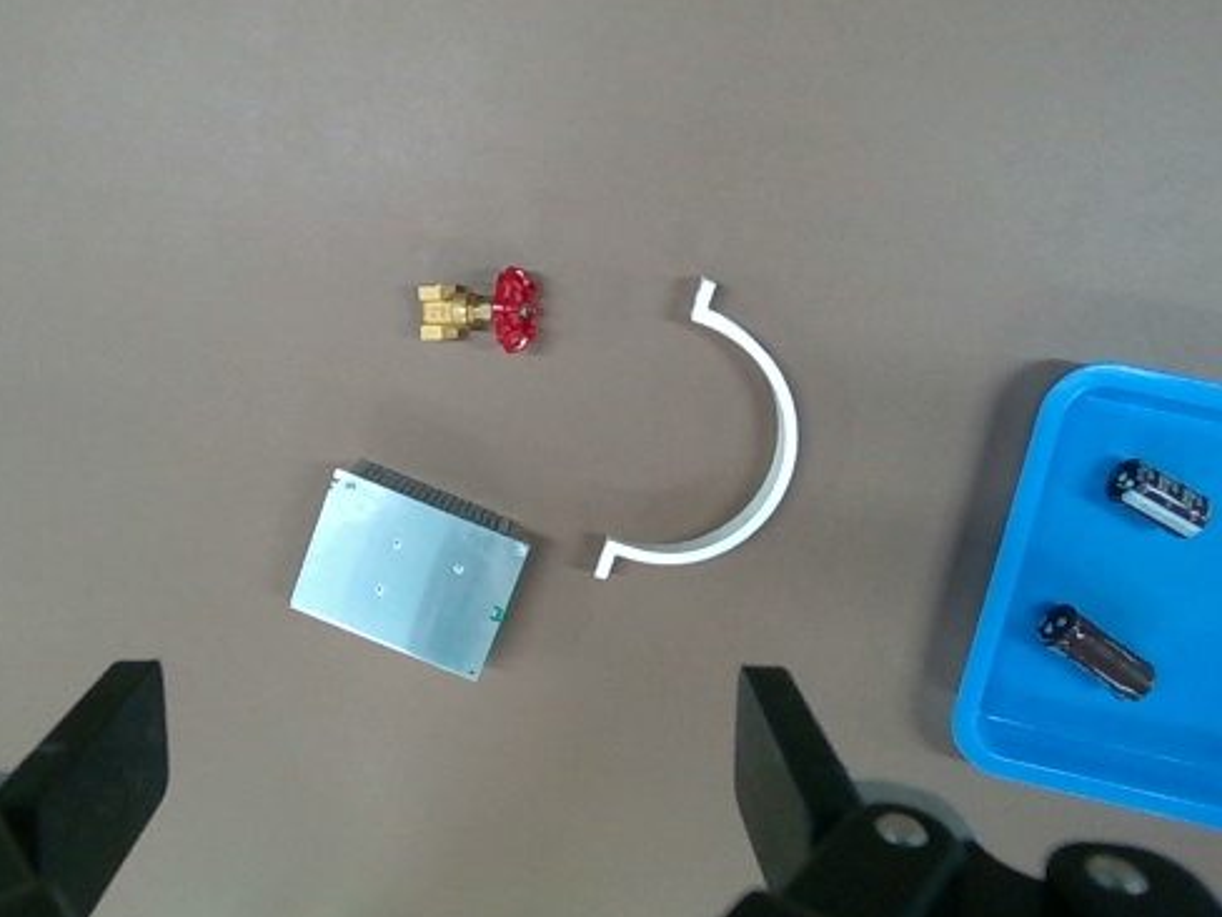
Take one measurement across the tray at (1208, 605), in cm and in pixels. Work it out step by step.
Real span ≈ 26.4 cm
Edge pixels: (1122, 805), (1220, 385)
Apparent span = √((1220 - 1122)² + (805 - 385)²) = 431 px
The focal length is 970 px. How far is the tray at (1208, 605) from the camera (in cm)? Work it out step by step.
Distance = focal length × real span / apparent span = 970 × 26.4 / 431 = 59.4 cm
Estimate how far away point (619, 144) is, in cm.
59.8
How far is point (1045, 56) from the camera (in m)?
0.566
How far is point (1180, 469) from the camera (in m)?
0.587
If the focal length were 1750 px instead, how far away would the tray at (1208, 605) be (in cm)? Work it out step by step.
Distance = focal length × real span / apparent span = 1750 × 26.4 / 431 = 107.2 cm
